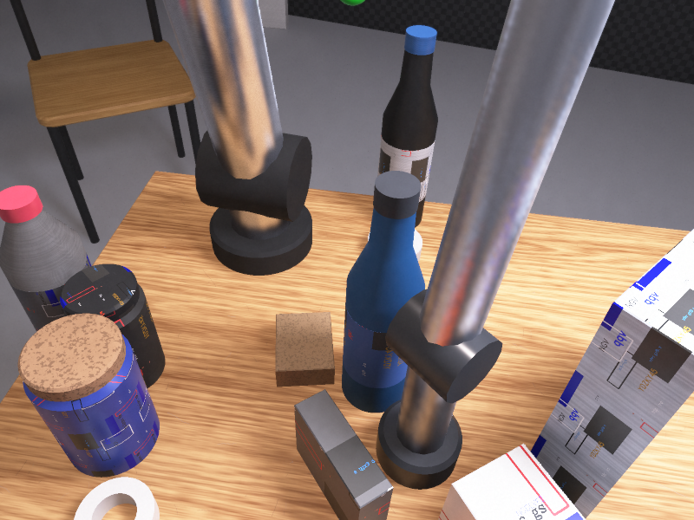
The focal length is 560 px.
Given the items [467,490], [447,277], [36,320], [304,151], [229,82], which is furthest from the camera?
[304,151]

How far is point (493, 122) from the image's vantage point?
255 millimetres

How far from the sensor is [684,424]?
1.648 ft

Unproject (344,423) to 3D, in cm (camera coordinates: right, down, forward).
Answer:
(-0.2, 12.1, 41.3)

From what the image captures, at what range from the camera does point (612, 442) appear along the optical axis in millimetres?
366

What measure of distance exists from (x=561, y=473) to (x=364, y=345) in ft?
0.581

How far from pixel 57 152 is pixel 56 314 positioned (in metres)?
1.302

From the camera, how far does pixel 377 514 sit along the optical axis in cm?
39.8

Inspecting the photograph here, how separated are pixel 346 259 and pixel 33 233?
0.321m

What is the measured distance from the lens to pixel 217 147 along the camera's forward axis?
1.702 feet

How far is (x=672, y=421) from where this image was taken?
1.653 feet

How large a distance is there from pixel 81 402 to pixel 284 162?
0.276m

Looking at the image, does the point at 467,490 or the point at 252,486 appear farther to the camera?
the point at 252,486

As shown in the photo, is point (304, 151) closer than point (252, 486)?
No

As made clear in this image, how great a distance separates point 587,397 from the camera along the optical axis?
36.5 cm

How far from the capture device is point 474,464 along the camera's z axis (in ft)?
1.537

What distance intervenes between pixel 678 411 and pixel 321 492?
1.100 ft

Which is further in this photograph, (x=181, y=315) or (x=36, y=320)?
(x=181, y=315)

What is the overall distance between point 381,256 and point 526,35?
18.8cm

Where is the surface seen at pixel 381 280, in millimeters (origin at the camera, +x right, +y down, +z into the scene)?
(24, 14, 393)

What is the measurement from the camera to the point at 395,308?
40.2 cm

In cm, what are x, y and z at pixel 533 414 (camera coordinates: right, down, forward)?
(16.9, 14.0, 50.4)

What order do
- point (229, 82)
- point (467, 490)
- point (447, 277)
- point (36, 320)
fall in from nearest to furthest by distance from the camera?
point (447, 277)
point (467, 490)
point (229, 82)
point (36, 320)
